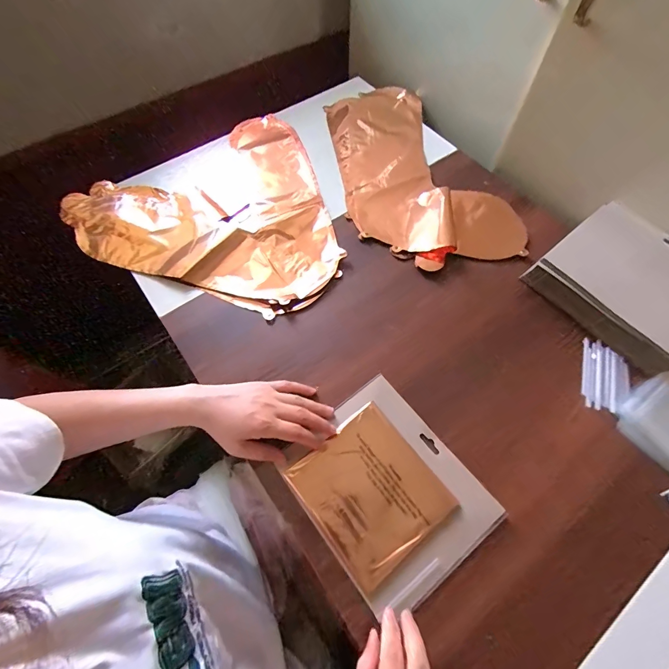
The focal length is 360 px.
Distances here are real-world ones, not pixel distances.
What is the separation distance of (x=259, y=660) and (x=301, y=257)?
0.467 m

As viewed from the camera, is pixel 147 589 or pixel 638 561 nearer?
pixel 147 589

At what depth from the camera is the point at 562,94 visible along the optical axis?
50.6 cm

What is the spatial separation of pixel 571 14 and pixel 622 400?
0.474m

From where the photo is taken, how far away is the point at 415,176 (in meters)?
0.603

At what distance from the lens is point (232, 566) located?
0.414 m

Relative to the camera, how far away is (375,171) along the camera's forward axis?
609 mm

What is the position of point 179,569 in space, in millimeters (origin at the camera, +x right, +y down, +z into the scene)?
(-121, 184, 278)

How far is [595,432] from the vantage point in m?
0.413

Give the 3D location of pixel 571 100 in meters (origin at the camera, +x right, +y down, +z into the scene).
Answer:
(0.338, -0.334, 0.508)

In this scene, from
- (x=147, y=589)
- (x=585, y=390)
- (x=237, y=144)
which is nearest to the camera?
(x=147, y=589)

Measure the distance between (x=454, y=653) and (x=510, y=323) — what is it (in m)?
0.364

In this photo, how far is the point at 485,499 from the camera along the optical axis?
0.373 meters

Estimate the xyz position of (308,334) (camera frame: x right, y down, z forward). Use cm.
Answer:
(-3.4, 0.0, 46.8)

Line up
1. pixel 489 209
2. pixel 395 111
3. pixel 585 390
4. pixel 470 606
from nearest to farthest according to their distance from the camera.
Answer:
1. pixel 470 606
2. pixel 585 390
3. pixel 489 209
4. pixel 395 111

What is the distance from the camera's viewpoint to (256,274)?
0.499m

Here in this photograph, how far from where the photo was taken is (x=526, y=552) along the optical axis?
0.361 m

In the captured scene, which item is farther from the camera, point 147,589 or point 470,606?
point 470,606

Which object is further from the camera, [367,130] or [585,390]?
[367,130]

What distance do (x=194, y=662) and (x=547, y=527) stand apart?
343 mm

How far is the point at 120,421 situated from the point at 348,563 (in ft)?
0.884

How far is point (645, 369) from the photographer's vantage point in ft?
1.412
